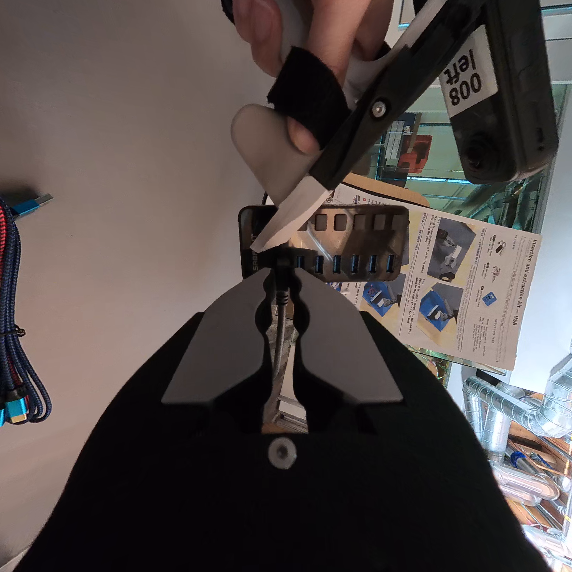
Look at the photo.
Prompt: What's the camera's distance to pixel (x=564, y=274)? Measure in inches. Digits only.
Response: 85.7

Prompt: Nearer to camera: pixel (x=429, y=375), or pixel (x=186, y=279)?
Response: pixel (x=429, y=375)

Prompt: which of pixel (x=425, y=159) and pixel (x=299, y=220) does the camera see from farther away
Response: pixel (x=425, y=159)

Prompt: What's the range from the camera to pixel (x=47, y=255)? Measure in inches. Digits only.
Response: 7.6

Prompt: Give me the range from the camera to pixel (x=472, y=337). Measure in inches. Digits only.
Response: 19.0

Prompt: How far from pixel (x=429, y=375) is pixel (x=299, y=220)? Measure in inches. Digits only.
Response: 3.6

